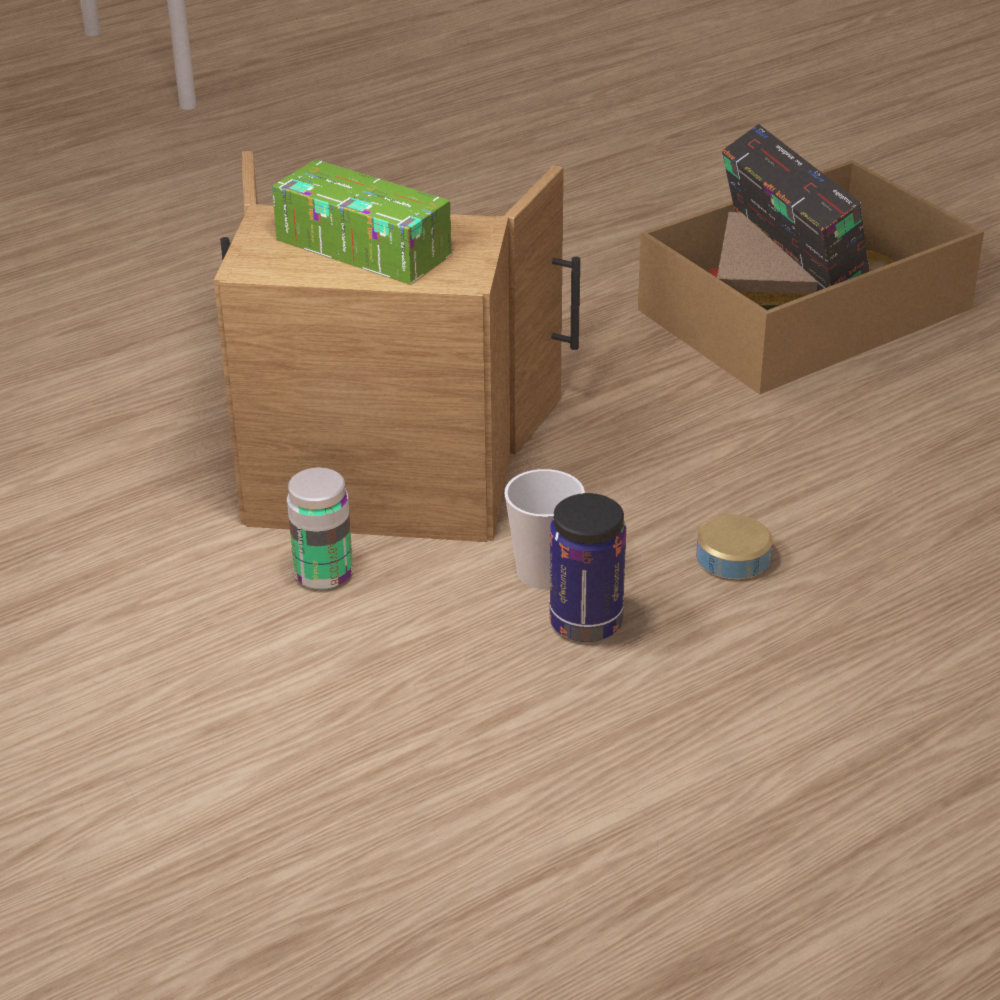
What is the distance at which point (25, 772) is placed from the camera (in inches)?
75.45

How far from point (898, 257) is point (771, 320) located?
0.400 meters

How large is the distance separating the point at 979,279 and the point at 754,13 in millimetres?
1001

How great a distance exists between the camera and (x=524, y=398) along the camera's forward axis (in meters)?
2.333

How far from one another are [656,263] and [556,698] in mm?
783

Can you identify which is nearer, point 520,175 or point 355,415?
point 355,415

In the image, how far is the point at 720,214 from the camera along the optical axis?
2625 mm

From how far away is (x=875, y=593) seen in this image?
2.132 meters

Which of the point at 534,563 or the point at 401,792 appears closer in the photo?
the point at 401,792

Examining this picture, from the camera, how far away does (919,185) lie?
2.929 meters

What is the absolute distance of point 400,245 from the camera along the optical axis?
201.8cm

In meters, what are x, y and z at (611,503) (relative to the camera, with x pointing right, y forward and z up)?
(0.118, 2.022, -0.004)

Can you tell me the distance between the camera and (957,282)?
2.581m

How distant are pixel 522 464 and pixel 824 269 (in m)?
0.480

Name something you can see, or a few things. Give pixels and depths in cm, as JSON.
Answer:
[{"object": "jar", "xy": [587, 567], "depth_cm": 200.2}, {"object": "cup", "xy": [536, 520], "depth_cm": 207.3}]

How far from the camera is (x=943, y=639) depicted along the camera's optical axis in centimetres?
206.8

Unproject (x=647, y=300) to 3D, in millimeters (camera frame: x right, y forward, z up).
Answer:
(202, 2607, 273)

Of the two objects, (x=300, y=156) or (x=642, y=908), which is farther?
(x=300, y=156)
